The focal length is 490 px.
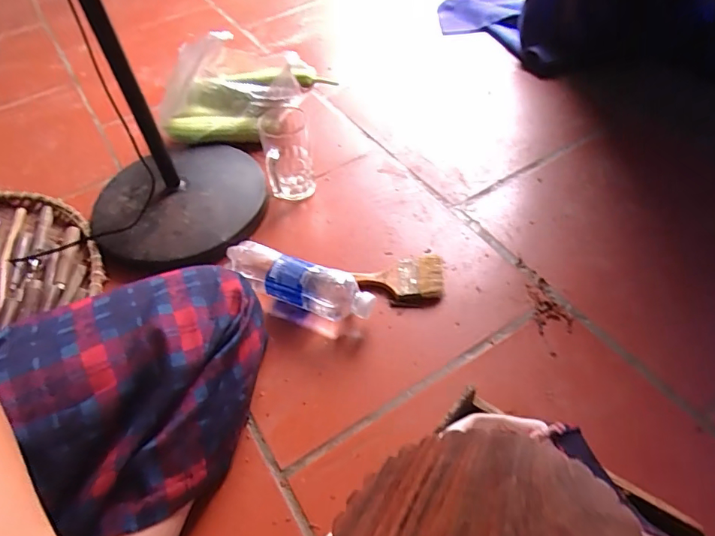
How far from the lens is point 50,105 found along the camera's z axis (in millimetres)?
1075

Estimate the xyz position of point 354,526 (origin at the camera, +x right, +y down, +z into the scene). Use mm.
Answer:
(-2, 149, 281)

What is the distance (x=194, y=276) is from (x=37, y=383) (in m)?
0.174

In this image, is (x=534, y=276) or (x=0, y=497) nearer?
(x=0, y=497)

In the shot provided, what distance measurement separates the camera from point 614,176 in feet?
2.547

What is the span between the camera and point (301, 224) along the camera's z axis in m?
0.785

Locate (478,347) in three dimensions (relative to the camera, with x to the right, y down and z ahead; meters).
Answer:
(0.150, 0.099, 0.605)

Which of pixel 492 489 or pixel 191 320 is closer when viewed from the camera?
pixel 492 489

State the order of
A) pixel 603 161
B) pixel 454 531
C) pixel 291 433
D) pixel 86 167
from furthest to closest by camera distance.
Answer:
pixel 86 167 > pixel 603 161 > pixel 291 433 > pixel 454 531

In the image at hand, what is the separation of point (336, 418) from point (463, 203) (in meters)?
0.403

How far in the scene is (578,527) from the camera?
0.780ft

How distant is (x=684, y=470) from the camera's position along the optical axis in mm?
492

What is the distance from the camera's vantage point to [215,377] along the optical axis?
49.1 cm

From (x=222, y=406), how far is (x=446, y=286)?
1.078 ft

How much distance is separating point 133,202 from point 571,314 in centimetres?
65.7

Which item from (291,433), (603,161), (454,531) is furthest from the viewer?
(603,161)

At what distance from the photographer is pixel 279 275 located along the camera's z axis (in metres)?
0.623

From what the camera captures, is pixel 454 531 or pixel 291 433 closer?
pixel 454 531

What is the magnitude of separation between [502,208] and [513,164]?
0.122 meters

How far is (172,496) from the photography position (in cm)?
45.2

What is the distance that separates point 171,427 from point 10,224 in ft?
1.933

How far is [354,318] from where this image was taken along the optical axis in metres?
0.626

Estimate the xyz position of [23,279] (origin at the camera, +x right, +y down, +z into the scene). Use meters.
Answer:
(-0.488, 0.017, 0.713)
